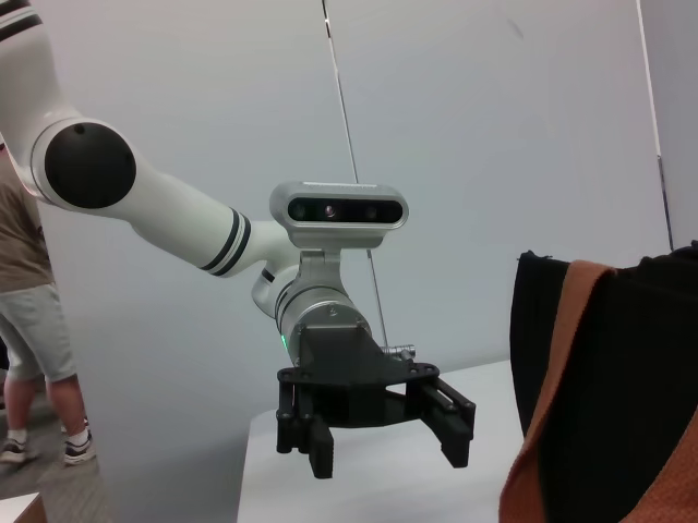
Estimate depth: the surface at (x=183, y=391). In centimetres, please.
87.6 centimetres
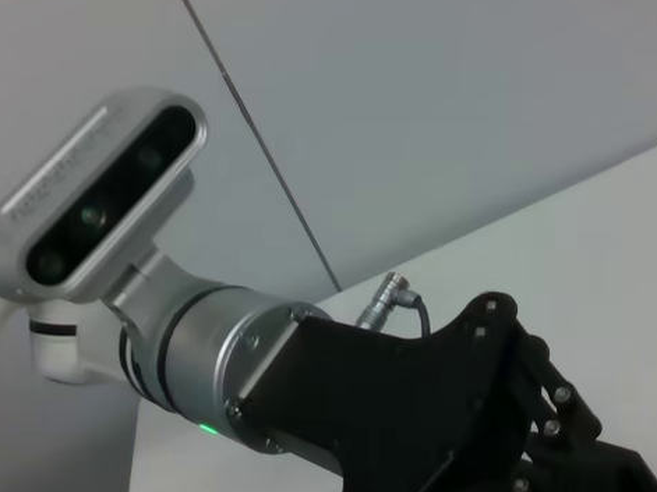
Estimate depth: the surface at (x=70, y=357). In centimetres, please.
38.5 centimetres
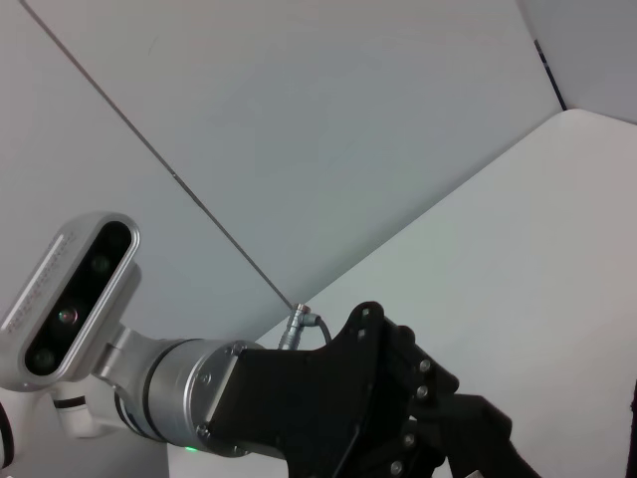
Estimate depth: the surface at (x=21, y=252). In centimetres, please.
64.0 centimetres
